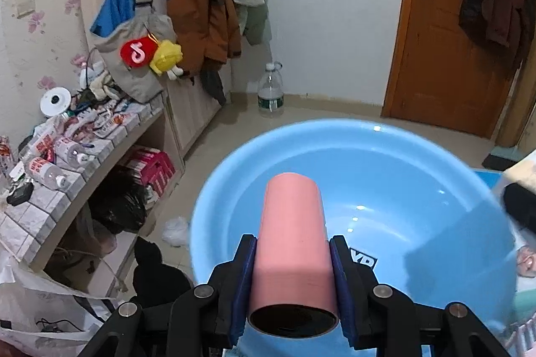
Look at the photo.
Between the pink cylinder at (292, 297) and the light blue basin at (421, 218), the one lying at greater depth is the light blue basin.
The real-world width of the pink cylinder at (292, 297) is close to 3.2 centimetres.
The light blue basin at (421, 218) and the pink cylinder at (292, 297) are 22.3 centimetres apart.
